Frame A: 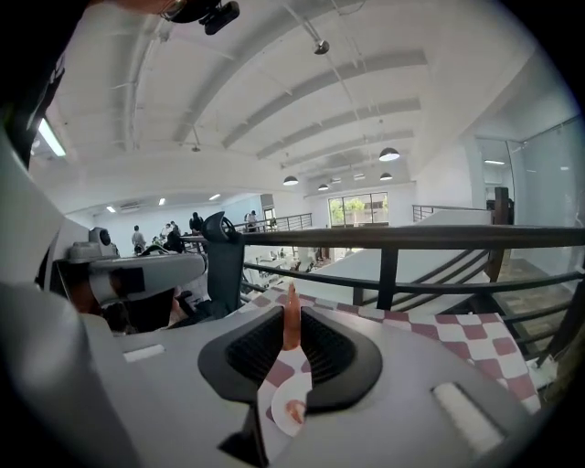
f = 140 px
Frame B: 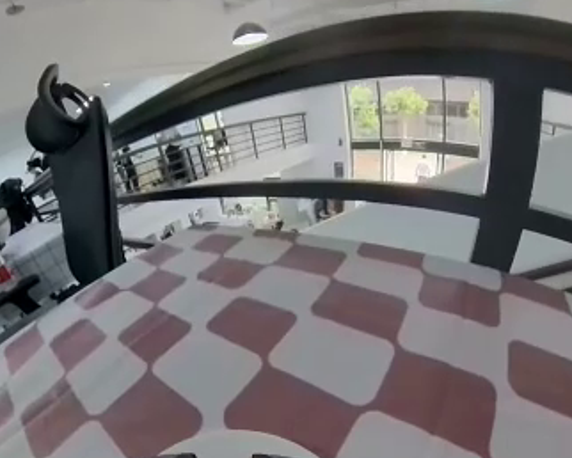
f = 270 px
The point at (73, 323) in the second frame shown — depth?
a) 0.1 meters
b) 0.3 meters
b) 0.3 meters
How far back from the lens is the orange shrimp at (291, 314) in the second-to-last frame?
0.1 meters
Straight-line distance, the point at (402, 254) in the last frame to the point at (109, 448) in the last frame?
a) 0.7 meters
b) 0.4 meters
b) 0.4 meters
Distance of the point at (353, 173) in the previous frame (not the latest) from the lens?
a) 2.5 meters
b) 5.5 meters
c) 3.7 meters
b) 5.5 meters
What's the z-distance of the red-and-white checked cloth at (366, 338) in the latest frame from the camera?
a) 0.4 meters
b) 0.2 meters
b) 0.2 meters
